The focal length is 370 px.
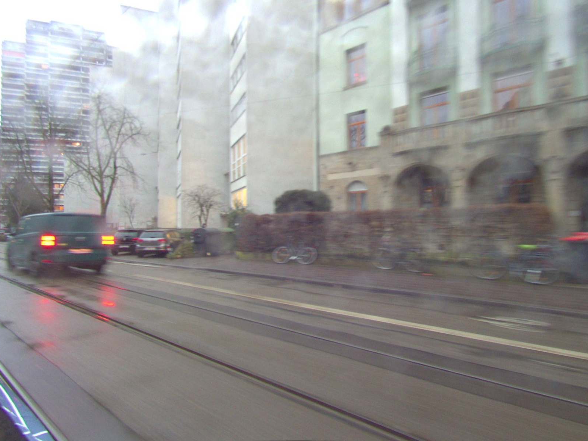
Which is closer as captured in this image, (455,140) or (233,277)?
(233,277)

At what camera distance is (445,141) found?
14.2m

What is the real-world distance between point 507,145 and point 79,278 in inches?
576

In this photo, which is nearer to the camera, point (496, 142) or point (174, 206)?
point (496, 142)

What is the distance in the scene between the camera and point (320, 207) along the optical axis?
1571 centimetres

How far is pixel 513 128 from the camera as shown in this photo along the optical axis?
12535 millimetres

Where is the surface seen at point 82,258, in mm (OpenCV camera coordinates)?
(-5927, 1039, 10408)

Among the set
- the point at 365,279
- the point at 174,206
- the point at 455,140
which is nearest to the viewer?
the point at 365,279

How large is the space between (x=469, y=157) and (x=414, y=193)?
3358mm

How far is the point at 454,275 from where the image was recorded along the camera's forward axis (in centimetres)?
1006

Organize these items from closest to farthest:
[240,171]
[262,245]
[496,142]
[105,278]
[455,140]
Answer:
1. [105,278]
2. [496,142]
3. [455,140]
4. [262,245]
5. [240,171]

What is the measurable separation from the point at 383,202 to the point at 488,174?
5095mm

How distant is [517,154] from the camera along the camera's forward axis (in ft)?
41.2

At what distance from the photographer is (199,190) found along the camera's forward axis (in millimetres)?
31412

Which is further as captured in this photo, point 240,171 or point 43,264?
point 240,171

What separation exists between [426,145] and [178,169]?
88.8 feet

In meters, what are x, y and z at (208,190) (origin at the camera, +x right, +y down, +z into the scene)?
(-7.34, -2.54, 31.70)

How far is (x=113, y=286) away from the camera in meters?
11.2

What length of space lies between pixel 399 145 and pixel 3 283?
14354 millimetres

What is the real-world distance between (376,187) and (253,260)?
7328 mm

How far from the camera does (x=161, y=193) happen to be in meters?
35.5

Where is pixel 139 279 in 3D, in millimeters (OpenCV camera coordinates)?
(-4544, 1696, 10909)

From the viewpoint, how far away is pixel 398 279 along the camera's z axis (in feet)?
32.5
